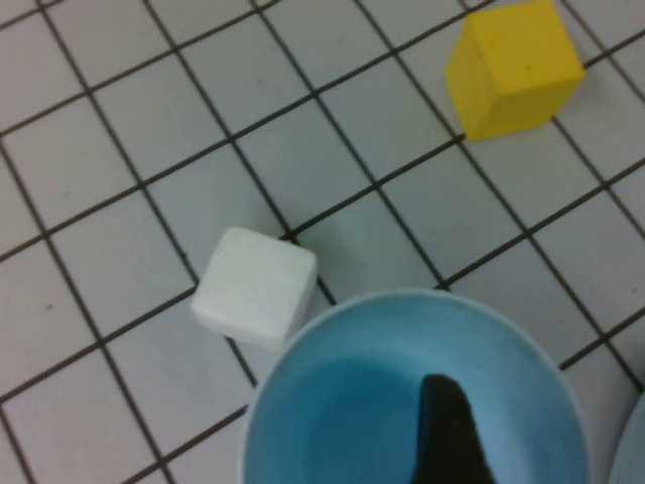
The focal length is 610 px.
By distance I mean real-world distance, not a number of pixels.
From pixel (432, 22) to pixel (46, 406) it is 212 mm.
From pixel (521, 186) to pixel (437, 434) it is 172 mm.
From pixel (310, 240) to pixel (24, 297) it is 103 mm.
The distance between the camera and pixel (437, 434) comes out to 89 mm.
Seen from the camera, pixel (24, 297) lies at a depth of 216 mm.
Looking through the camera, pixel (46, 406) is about 208 mm away.
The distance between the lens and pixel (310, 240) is 228 mm.
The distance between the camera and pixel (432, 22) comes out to 260 mm.
